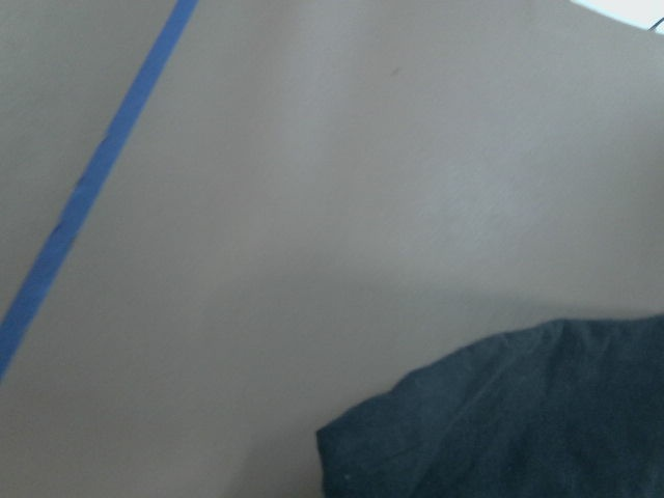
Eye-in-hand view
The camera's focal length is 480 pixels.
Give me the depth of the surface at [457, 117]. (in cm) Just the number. 26.2
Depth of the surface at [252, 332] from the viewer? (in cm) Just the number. 19.8
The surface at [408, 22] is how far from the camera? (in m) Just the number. 0.280
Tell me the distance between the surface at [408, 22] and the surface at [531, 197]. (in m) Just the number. 0.124
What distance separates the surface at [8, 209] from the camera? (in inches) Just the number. 7.7
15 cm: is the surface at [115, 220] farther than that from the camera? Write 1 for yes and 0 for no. 1
